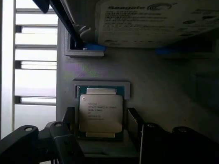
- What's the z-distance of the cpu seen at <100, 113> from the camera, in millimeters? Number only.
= 154
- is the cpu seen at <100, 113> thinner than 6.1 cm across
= Yep.
